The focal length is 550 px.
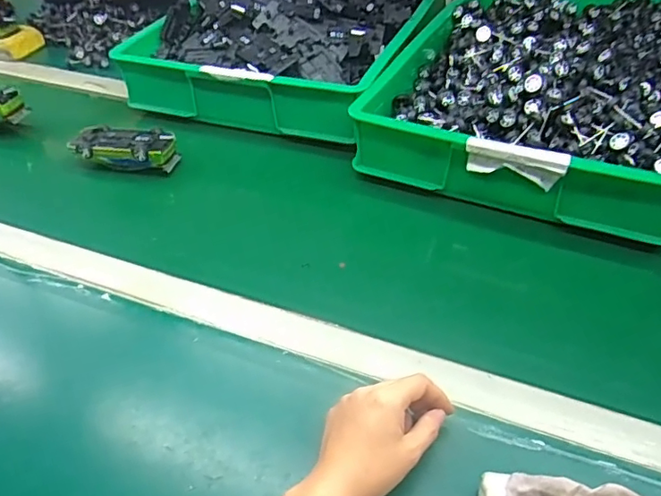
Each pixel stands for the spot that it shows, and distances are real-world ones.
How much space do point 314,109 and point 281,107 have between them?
0.048 meters

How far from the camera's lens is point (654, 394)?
44.8 centimetres

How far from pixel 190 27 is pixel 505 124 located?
19.85 inches

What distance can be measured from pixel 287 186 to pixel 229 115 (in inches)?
5.48

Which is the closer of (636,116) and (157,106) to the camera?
(636,116)

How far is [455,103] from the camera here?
0.675 m

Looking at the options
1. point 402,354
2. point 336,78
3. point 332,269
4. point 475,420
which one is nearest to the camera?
point 475,420

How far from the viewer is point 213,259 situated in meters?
0.594

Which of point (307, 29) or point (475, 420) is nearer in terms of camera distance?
point (475, 420)

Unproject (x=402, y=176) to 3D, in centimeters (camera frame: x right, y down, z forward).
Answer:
(8.4, -8.2, 66.3)

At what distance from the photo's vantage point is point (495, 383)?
17.94 inches

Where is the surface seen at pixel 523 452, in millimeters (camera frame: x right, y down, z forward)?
(145, 154, 400)

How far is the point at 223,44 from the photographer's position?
0.763m

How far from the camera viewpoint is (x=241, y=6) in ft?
2.585

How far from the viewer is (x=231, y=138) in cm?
78.9

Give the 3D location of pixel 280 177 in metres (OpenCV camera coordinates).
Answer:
(-0.066, -0.090, 0.727)

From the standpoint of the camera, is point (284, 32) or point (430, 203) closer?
point (430, 203)

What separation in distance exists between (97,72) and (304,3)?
1.261 ft

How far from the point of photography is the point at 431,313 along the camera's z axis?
0.520 metres

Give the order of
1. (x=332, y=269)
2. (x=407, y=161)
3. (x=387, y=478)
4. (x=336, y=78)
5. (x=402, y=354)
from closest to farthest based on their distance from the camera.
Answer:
(x=387, y=478), (x=402, y=354), (x=332, y=269), (x=407, y=161), (x=336, y=78)

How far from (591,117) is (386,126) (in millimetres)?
222

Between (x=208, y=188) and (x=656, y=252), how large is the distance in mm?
533

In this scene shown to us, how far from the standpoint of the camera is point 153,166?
2.224ft
